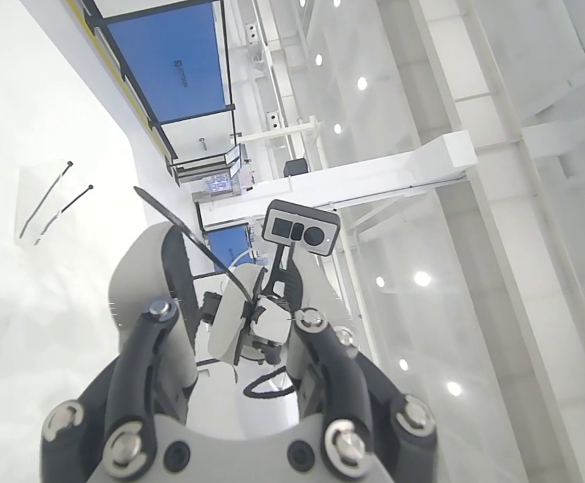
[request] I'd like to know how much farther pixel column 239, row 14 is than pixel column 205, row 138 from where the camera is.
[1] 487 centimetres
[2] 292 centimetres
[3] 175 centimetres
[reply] [3]
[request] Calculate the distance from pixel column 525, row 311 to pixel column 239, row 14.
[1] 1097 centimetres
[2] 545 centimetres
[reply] [2]
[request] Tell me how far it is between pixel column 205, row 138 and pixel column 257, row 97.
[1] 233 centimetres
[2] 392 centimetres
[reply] [1]
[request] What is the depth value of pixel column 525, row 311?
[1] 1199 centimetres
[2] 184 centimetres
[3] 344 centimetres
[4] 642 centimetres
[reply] [3]
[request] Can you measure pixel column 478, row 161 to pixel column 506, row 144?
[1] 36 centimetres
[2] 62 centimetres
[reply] [1]
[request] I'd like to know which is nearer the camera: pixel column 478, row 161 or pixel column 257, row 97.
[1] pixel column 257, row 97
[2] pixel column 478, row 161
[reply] [2]
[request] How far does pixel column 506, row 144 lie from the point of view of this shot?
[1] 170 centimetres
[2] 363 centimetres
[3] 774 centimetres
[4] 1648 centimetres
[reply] [2]
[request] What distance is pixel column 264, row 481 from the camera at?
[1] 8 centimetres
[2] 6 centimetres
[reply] [2]
